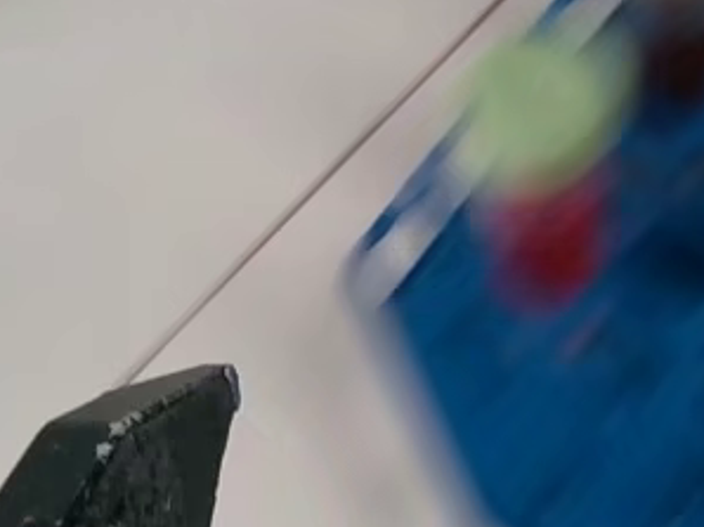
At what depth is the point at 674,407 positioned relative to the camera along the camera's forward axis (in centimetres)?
23.8

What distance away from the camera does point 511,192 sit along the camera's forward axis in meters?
0.204

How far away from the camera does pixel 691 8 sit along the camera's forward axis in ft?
0.757

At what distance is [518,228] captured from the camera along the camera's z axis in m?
0.223

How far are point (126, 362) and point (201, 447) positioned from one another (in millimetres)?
249

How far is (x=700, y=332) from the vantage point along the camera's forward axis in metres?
0.245

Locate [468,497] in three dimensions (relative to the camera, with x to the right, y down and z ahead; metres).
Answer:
(0.031, 0.062, 0.240)

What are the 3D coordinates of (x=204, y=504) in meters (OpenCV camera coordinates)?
(-0.014, 0.024, 0.094)

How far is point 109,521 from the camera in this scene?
2.80 inches

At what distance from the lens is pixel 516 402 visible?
249mm

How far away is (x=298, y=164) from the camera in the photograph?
356 mm

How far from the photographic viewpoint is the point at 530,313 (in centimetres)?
25.9

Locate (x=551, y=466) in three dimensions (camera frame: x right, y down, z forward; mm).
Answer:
(53, 54, 239)
